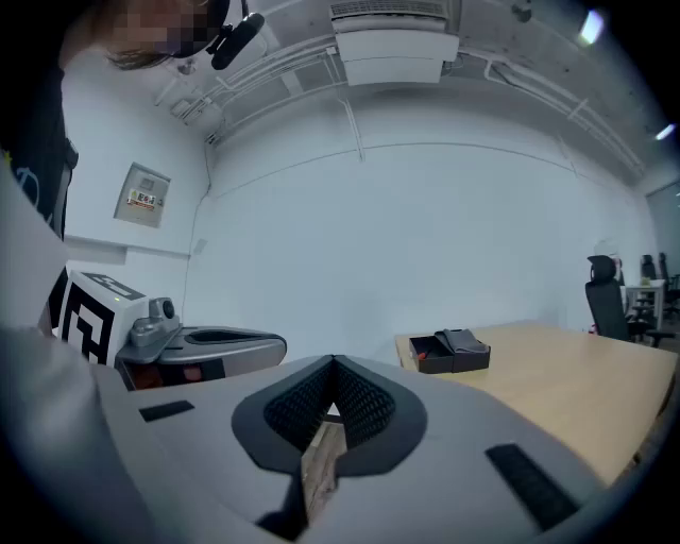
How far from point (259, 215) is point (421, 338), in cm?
138 centimeters

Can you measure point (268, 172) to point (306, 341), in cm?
141 centimeters

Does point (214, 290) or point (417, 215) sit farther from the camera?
point (214, 290)

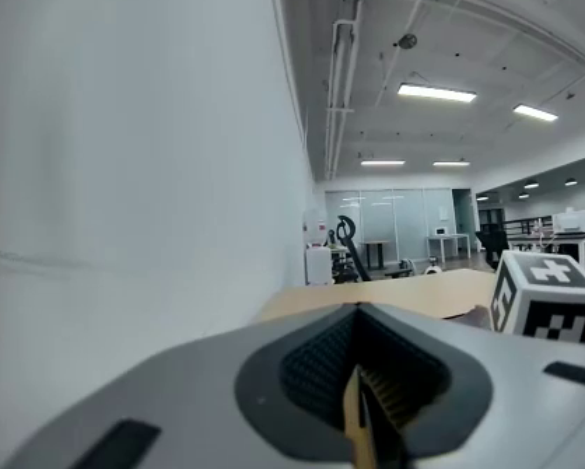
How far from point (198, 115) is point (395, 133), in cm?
485 centimeters

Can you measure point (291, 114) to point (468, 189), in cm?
515 centimeters

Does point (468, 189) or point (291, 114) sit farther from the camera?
point (468, 189)

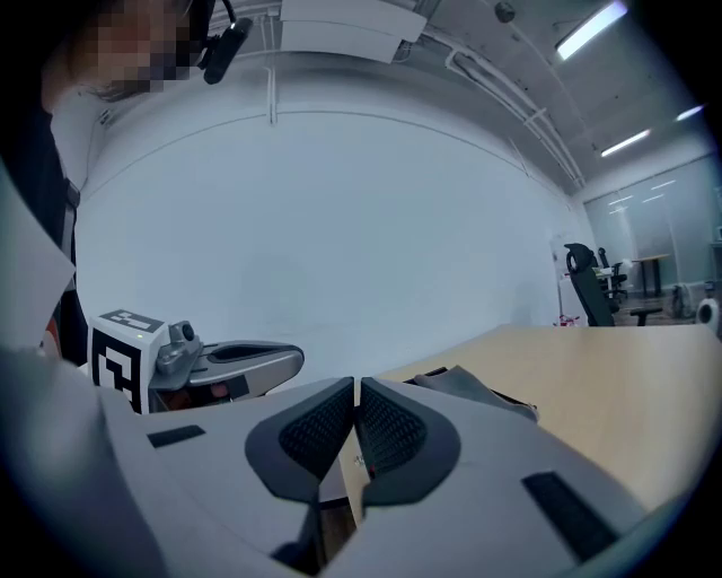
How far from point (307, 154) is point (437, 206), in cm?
64 centimeters

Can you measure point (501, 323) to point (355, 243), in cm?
89 centimeters

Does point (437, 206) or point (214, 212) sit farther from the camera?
point (437, 206)

